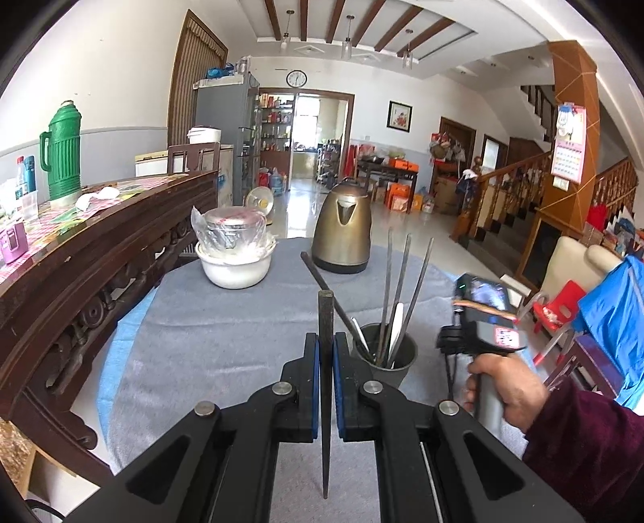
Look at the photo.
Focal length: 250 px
**what length is the brass-coloured kettle
In centimeters, please. A rough figure will do.**
It's about 24 centimetres long.

**Can the hand, opened 30 centimetres, get around the brass-coloured kettle? True or false?**
True

**So how far away from us is the dark utensil cup at pixel column 407, row 353 in this picture (centimeters)? A rough figure will do.**
Looks like 28 centimetres.

**Estimate the distance between the camera and the brass-coloured kettle. In centimeters, please. A rough figure will do.**
The depth is 60 centimetres.

